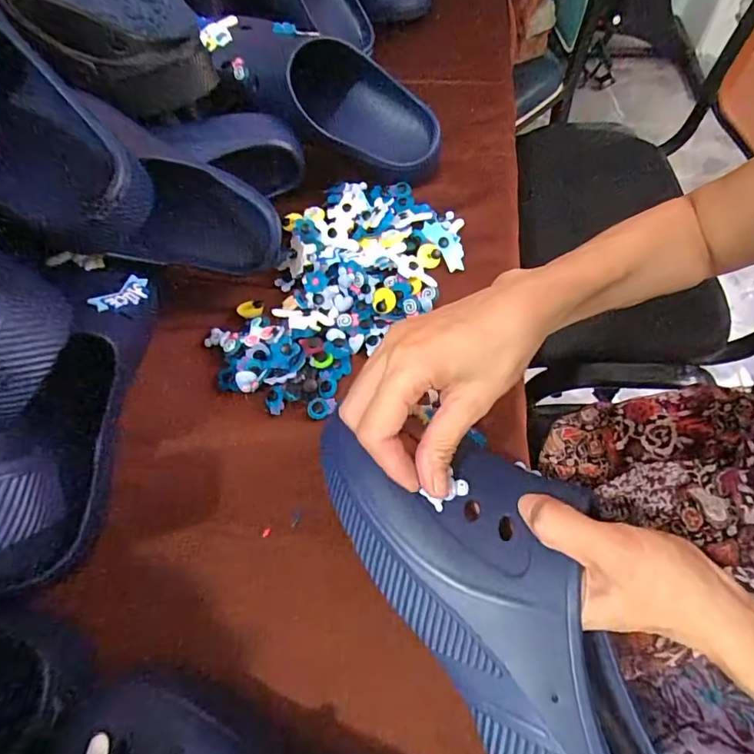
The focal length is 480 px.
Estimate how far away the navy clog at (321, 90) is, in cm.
51.2
